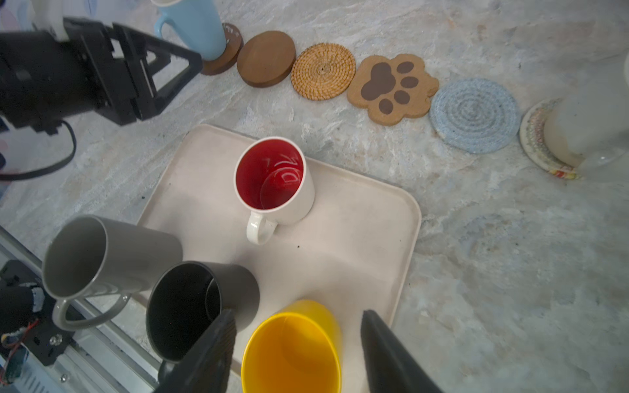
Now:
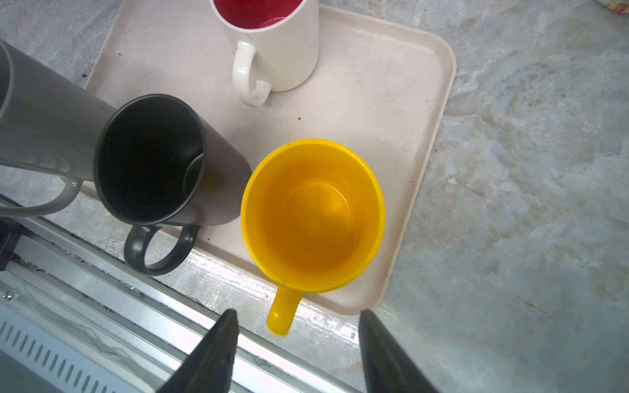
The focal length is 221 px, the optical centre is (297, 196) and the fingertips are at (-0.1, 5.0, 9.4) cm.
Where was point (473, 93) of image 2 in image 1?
[439, 235]
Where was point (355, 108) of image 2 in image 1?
[342, 242]
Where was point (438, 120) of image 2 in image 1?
[409, 259]
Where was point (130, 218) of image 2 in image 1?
[163, 354]
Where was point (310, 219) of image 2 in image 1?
[300, 343]
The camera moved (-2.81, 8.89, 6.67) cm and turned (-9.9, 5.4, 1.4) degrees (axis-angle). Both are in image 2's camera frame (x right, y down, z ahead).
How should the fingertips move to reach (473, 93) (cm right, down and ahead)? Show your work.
Same point in image 1: (439, 235)
Lens distortion: small, but non-square pixels can throw off triangulation
Depth by eye ≈ 21.9 cm
Right of the camera ≈ 17.6 cm
Down from the camera ≈ -9.6 cm
Offset = (right, down, depth) - fingertips = (17.6, -9.6, 21.9) - (-0.1, 5.0, 9.4) = (17.7, -14.6, 12.5) cm
Between the fingers? no
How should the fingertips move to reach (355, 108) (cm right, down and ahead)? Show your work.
Same point in image 1: (342, 242)
Lens distortion: small, but non-square pixels can throw off triangulation
Depth by eye ≈ 22.7 cm
Right of the camera ≈ 5.9 cm
Down from the camera ≈ -8.5 cm
Offset = (right, down, depth) - fingertips = (5.9, -8.5, 22.7) - (-0.1, 5.0, 9.4) = (6.0, -13.5, 13.3) cm
Between the fingers? no
